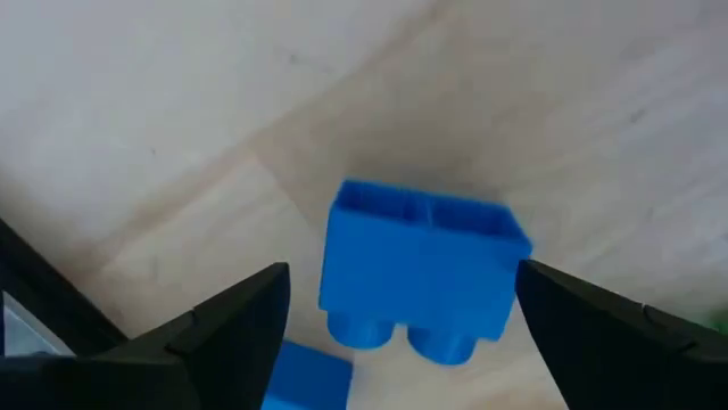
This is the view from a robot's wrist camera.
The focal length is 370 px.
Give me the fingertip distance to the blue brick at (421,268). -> The blue brick at (421,268) is 0.7 centimetres away.
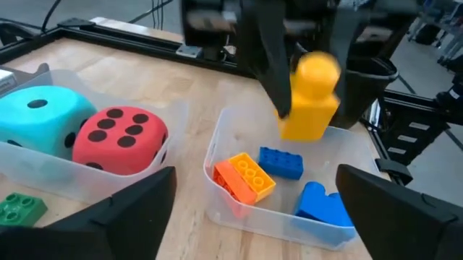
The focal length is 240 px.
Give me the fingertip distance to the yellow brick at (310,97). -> The yellow brick at (310,97) is 6.9 centimetres away.
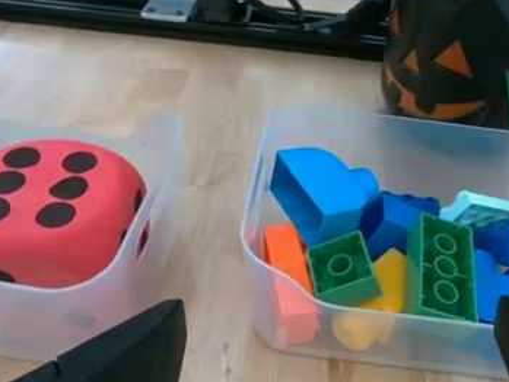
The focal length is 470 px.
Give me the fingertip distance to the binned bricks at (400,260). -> The binned bricks at (400,260) is 17.1 centimetres away.
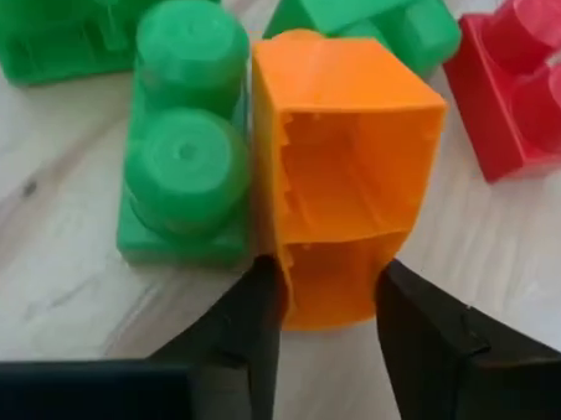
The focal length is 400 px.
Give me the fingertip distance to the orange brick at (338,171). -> The orange brick at (338,171) is 3.0 centimetres away.
